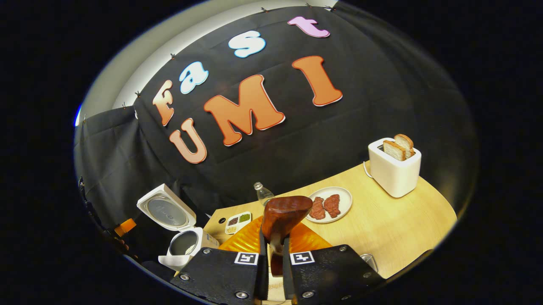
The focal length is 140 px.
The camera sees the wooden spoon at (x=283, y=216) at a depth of 7.7 centimeters.
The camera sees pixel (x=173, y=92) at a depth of 63.8 centimeters.
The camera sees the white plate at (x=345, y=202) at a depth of 44.0 centimeters.
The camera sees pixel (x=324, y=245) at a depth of 7.7 centimeters.
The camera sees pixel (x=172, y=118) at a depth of 71.5 centimeters.
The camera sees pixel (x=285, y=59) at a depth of 51.5 centimeters.
